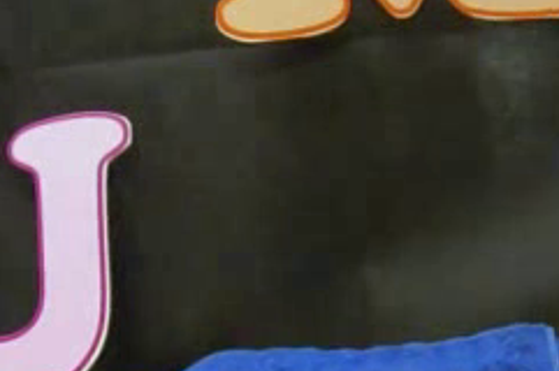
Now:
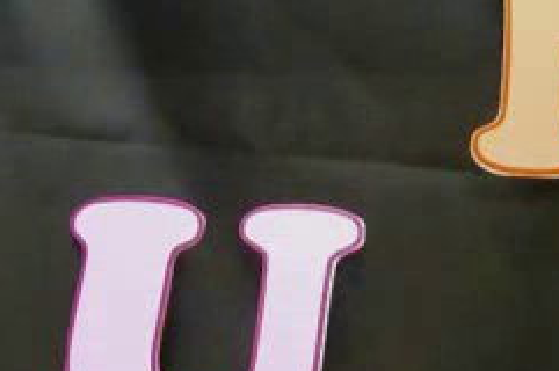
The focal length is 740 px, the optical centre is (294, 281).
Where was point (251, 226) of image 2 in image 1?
[19, 147]
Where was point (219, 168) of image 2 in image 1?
out of view
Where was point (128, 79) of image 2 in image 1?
out of view
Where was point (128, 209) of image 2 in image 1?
out of view
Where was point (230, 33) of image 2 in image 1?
out of view
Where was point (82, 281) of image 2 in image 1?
out of view
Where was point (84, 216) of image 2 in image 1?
out of view
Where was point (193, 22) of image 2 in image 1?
out of view
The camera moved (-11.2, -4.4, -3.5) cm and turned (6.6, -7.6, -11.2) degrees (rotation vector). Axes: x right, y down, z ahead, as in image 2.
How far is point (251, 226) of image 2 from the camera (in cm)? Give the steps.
Match in image 1: (19, 147)
Lens distortion: too large to triangulate
Depth ≈ 76.7 cm
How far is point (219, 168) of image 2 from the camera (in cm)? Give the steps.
Match in image 1: out of view, so can't triangulate
Depth ≈ 79.0 cm
